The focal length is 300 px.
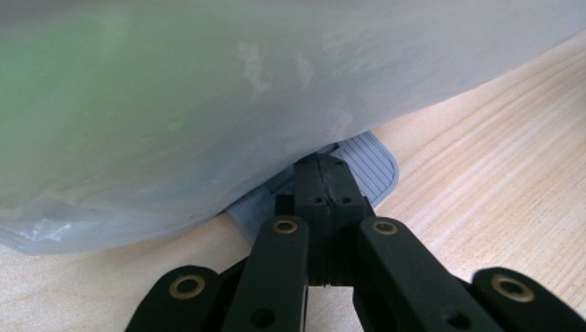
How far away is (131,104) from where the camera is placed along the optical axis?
0.115 meters

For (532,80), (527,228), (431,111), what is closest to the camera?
(527,228)

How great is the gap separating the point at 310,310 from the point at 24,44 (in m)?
0.143

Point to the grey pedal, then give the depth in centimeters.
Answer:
(369, 162), 11.4 centimeters

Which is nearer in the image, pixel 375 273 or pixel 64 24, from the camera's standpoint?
pixel 375 273

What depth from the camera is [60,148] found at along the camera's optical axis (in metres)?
0.111

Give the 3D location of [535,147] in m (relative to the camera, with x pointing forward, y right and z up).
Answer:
(0.163, 0.132, 0.010)

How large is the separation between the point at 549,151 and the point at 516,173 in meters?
0.032

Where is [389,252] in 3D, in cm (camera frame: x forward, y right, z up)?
(6.1, 2.0, -1.8)

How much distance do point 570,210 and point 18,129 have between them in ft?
0.790

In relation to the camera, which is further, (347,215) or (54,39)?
(54,39)

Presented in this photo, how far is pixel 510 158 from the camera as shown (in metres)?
0.156

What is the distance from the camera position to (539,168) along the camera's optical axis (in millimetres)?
155

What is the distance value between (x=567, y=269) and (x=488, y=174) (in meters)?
0.049

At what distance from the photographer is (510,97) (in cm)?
18.0

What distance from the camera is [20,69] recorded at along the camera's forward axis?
11.2 cm

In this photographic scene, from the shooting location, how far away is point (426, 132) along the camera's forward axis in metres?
0.155

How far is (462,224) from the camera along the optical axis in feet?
0.432

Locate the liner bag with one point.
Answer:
(208,104)
